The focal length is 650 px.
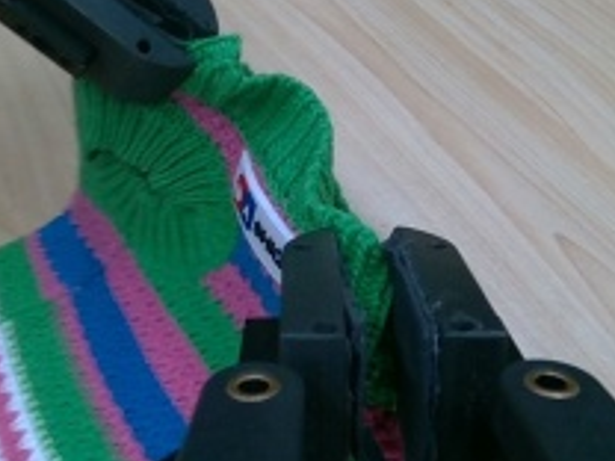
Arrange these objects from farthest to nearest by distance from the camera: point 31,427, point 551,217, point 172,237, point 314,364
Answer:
point 551,217
point 172,237
point 31,427
point 314,364

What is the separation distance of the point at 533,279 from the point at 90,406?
145 mm

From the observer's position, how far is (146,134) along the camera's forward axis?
0.181 metres

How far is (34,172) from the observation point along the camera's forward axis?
0.241 metres

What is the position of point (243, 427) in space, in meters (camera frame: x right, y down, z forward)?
(-0.006, 0.019, 0.062)

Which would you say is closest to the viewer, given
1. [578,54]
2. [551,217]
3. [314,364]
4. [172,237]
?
[314,364]

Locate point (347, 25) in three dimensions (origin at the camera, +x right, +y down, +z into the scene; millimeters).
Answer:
(18, -94, 295)

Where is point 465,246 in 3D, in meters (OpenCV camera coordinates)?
(0.055, 0.006, 0.222)

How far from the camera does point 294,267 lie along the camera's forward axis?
0.091 meters

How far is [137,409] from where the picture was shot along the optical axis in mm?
181

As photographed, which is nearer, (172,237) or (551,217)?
(172,237)

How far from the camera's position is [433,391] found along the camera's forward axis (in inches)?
3.03

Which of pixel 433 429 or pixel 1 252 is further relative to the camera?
pixel 1 252

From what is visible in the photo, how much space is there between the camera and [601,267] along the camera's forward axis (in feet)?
0.711

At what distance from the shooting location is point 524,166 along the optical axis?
0.244 metres

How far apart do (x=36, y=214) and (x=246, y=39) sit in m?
0.121

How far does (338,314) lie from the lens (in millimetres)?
78

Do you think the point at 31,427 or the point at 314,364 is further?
the point at 31,427

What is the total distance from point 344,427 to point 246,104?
0.099 meters

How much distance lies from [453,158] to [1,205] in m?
0.168

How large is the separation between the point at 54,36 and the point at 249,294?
0.087 m

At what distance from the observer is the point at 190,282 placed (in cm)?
19.9

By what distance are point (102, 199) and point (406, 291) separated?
149mm
